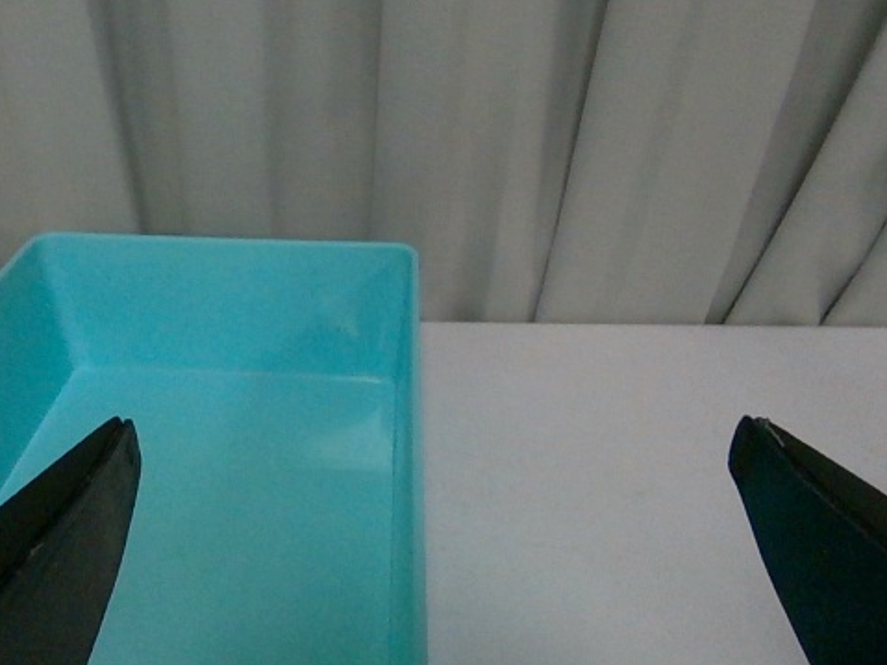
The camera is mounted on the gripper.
Operator: Along the gripper's axis, how far is the turquoise bin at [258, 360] ahead of the jaws? (in mm)
Robot: 323 millimetres
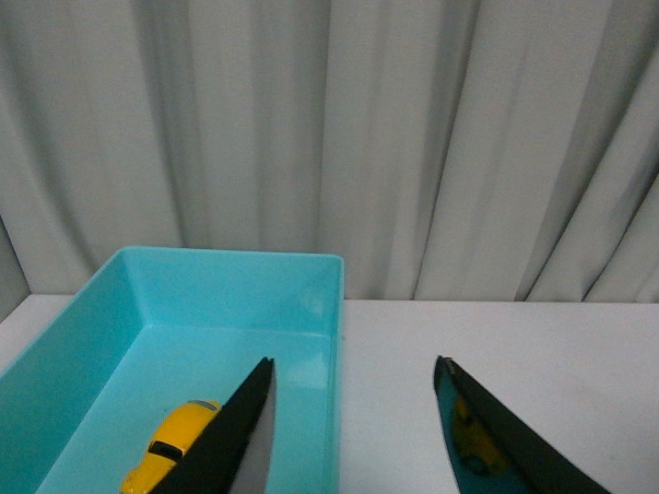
Operator: Along the gripper's axis, how far is the toy at [184, 425] ahead of the jaws? (in mm)
Robot: 153 millimetres
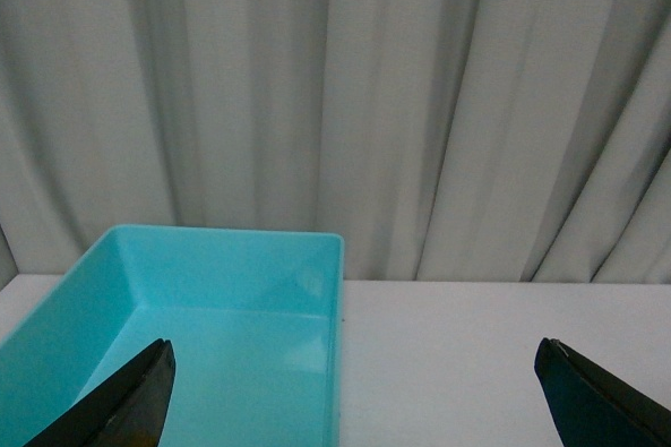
Operator: Along the gripper's axis, how far is the turquoise bin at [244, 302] ahead of the jaws? (in mm)
Robot: 325 millimetres
